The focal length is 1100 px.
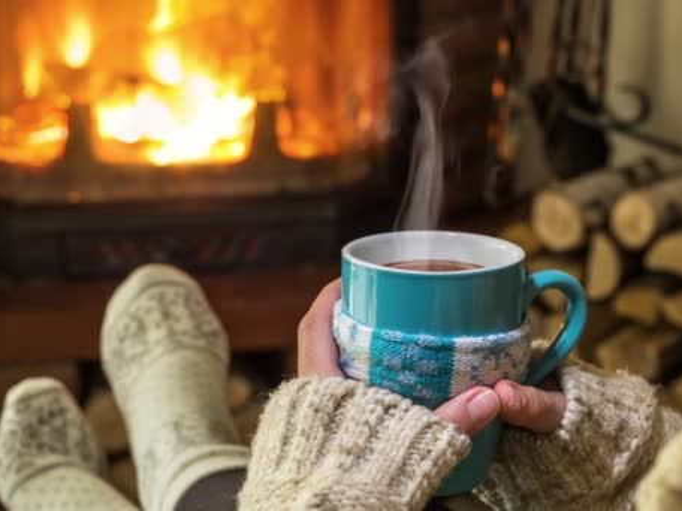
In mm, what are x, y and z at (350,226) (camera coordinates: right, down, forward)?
(14, -43, 1630)

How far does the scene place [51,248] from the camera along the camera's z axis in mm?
1574

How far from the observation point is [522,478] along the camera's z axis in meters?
0.73

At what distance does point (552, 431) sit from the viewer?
697 mm

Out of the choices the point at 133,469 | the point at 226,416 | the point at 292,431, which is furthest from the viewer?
the point at 133,469

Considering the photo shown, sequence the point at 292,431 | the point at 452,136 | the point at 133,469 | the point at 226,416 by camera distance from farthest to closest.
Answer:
the point at 452,136 > the point at 133,469 > the point at 226,416 > the point at 292,431

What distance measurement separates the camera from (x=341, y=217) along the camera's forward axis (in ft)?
5.30

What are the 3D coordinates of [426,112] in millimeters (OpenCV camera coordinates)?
(64, -106, 811)

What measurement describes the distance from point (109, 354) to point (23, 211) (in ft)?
1.30

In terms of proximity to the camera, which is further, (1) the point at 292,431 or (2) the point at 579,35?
(2) the point at 579,35

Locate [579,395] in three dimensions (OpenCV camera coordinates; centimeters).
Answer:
(15, 9, 70)

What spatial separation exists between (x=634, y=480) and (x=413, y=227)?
0.75 ft

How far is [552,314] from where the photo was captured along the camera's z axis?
156cm

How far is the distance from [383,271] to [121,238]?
3.31 ft

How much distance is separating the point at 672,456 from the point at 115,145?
1218 mm

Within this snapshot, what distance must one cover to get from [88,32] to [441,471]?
1106 mm

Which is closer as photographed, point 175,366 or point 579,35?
point 175,366

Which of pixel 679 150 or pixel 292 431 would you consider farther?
pixel 679 150

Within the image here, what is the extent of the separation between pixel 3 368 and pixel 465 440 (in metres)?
1.02

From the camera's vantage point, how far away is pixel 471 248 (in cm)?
70

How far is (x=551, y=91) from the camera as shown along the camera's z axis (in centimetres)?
162

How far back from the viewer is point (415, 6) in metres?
1.62

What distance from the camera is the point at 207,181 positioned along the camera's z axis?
1.59m
